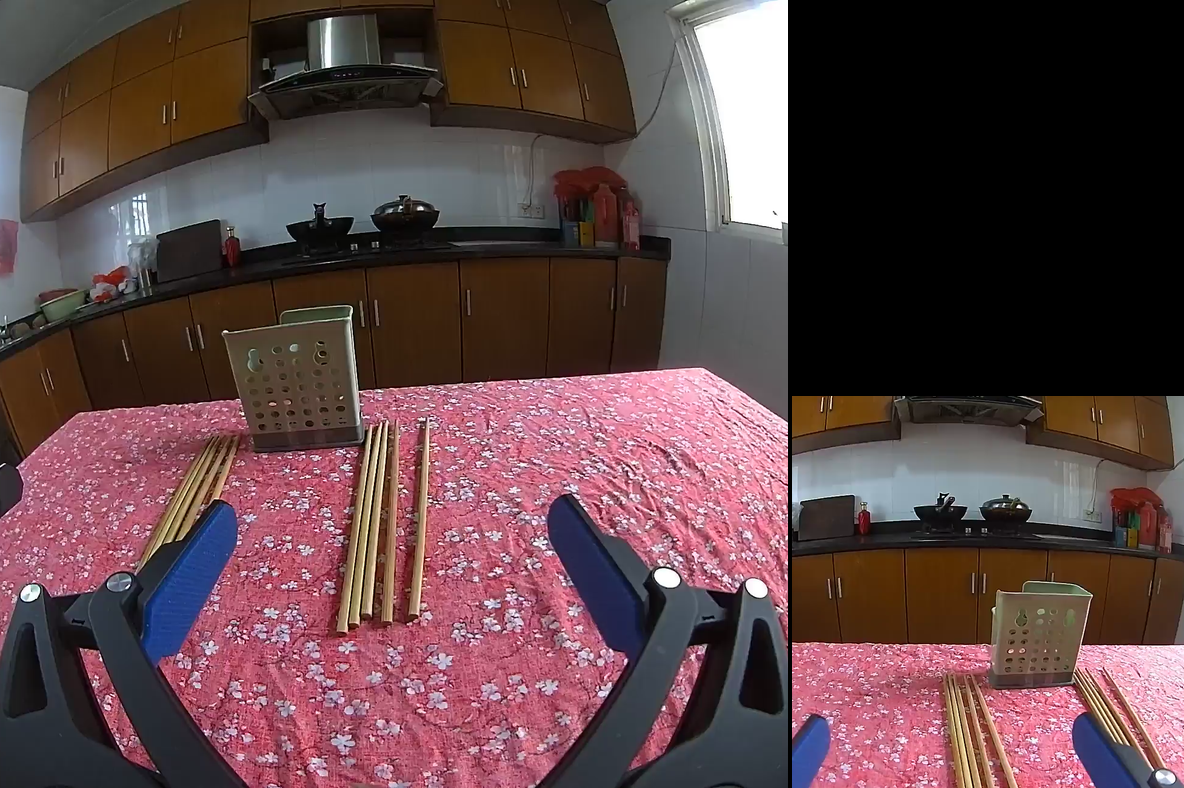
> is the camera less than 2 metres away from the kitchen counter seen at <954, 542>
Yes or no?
yes
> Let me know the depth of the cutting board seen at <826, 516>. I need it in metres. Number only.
1.737
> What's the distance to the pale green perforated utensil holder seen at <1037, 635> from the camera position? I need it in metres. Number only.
0.388
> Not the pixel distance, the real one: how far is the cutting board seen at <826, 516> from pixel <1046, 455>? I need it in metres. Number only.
1.621
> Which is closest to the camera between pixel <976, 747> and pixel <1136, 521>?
pixel <976, 747>
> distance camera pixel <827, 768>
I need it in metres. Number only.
0.218
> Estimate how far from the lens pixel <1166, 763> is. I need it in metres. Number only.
0.249
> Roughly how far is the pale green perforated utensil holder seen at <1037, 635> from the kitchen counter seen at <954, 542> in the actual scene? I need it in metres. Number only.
1.137
